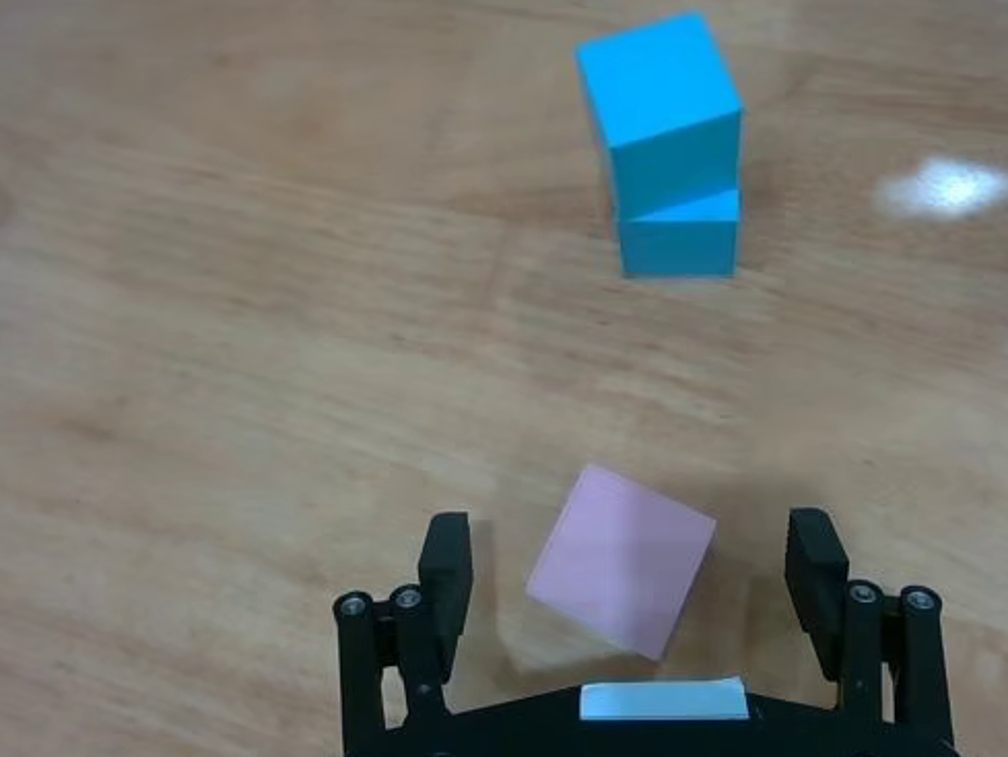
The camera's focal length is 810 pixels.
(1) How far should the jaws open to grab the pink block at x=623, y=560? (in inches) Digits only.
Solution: 1.2
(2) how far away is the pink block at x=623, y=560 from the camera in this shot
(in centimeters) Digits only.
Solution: 16.5
